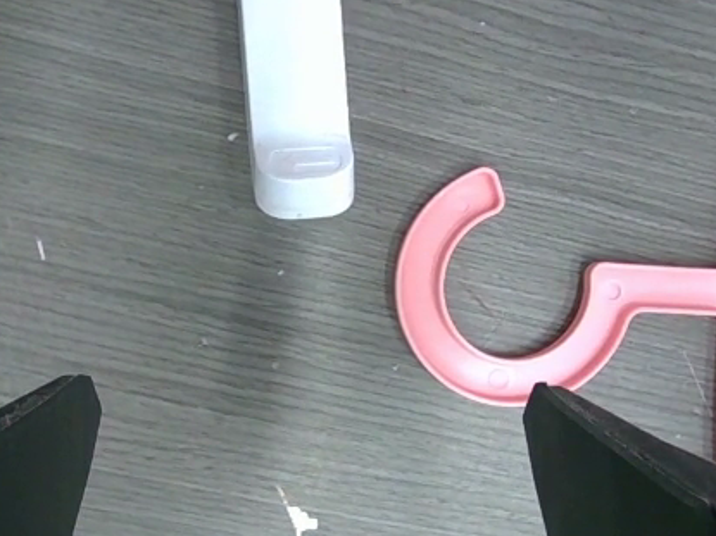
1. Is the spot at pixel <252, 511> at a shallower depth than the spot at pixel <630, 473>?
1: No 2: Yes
1
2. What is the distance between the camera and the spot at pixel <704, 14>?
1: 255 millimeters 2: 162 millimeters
1
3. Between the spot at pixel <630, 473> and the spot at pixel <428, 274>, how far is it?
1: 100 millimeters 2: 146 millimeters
2
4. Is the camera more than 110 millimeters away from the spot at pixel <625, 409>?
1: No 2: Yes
2
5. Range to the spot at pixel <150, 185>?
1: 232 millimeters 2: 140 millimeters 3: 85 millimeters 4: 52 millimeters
1
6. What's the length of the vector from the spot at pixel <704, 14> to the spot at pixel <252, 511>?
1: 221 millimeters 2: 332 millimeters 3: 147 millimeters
1
